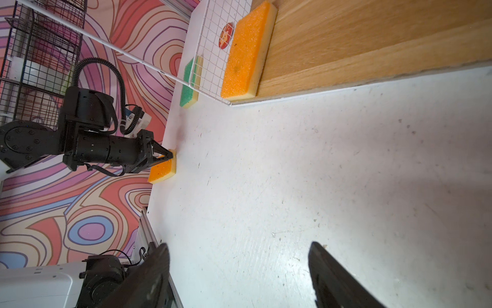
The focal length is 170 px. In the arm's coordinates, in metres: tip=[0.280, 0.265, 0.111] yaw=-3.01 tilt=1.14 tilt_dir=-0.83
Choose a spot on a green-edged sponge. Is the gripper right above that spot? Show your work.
Green-edged sponge: at (188, 94)
Going straight down, the gripper lands at: (319, 241)
Gap right in the image ≈ -0.260 m
Gap up in the image ≈ 0.299 m
Image right, in the arm's axes = (cos(yaw), sin(yaw)) = (cos(-3.01), sin(-3.01)) = (-0.991, -0.131)
Image up, in the arm's axes = (-sin(yaw), cos(yaw)) = (0.131, -0.991)
Move = gap right × image right + gap up × image up = -0.260 × (-0.991, -0.131) + 0.299 × (0.131, -0.991) = (0.297, -0.262) m
Target = tip + move = (0.280, 0.265) + (0.297, -0.262) = (0.577, 0.003) m
Distance to move = √(0.297² + (-0.262)²) = 0.396 m
Lined up (within 0.02 m)? 0.396 ≥ 0.02, so no
